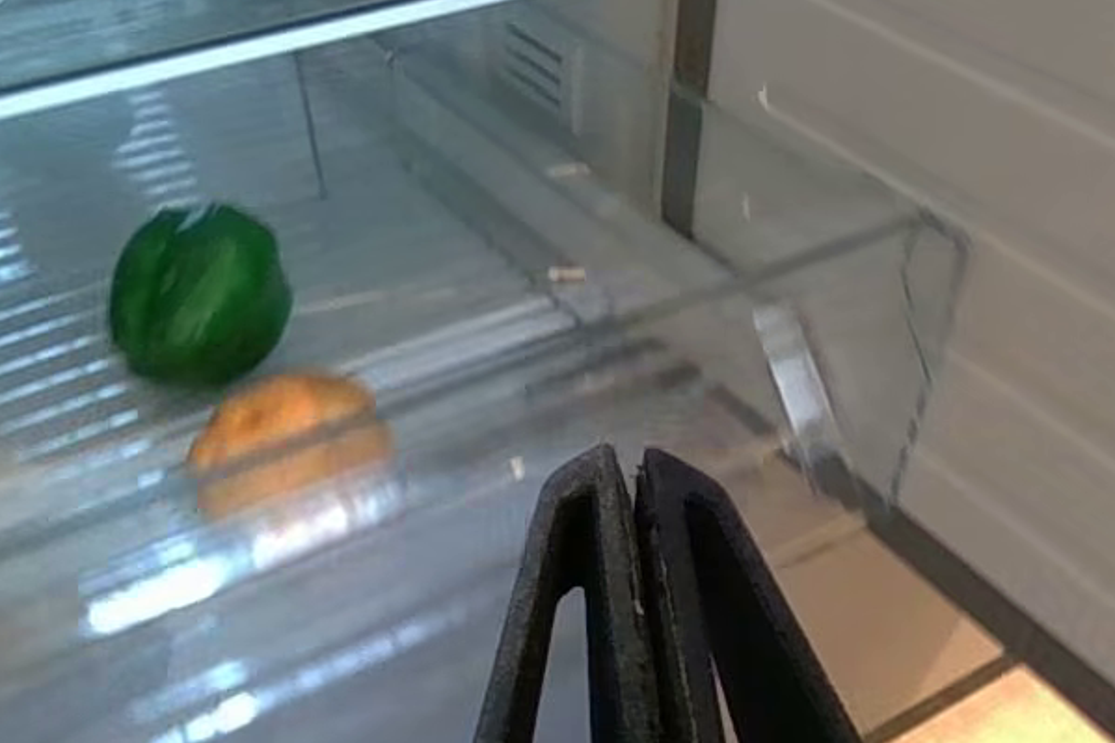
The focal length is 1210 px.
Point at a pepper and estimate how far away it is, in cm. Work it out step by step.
Pixel: (198, 278)
Edges: (110, 295), (289, 295)
Apparent size = 289 - 110 = 179 px
Physical size ≈ 8.2 cm
Depth = focal length × physical size / apparent size = 1210 × 8.2 / 179 = 55.4 cm
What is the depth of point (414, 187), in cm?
69.9
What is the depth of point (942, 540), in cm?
52.2
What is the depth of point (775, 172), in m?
0.52
